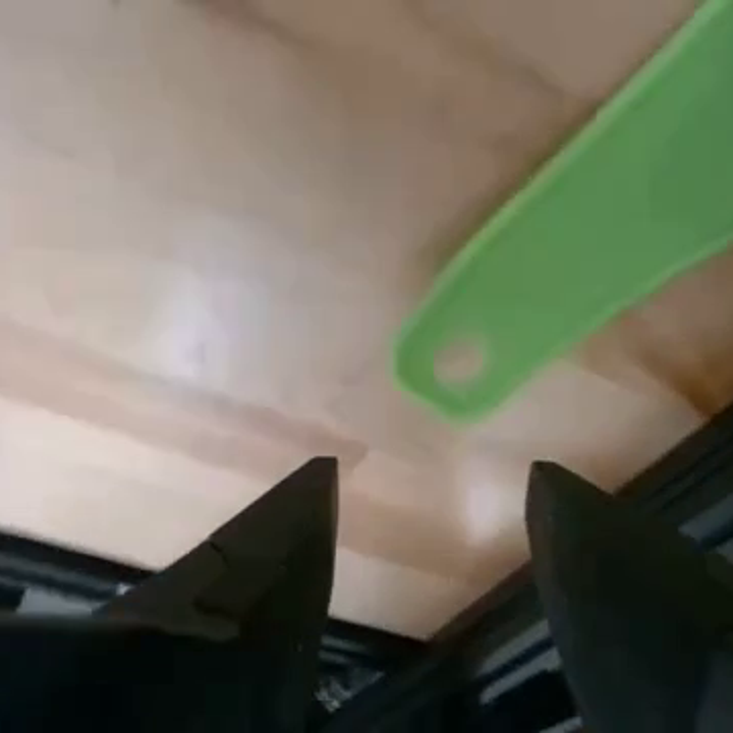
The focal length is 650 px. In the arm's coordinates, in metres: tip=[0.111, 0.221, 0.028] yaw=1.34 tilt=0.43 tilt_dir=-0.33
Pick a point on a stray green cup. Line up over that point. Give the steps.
Stray green cup: pixel (674, 184)
Spot straight below the gripper: (426, 320)
Gap right in the image ~ 0.042 m
Gap up in the image ~ 0.032 m
Image right, in the arm's axes = (cos(yaw), sin(yaw)) = (cos(1.34), sin(1.34)) = (0.229, 0.973)
Image up, in the arm's axes = (-sin(yaw), cos(yaw)) = (-0.973, 0.229)
Move = gap right * image right + gap up * image up = 0.042 * (0.229, 0.973) + 0.032 * (-0.973, 0.229) = (-0.022, 0.048) m
New position = tip + move = (0.111, 0.221) + (-0.022, 0.048) = (0.089, 0.269) m
Length of the move = sqrt((-0.022)**2 + 0.048**2) = 0.053 m
Already lined up (within 0.02 m)? 0.053 >= 0.02, so no
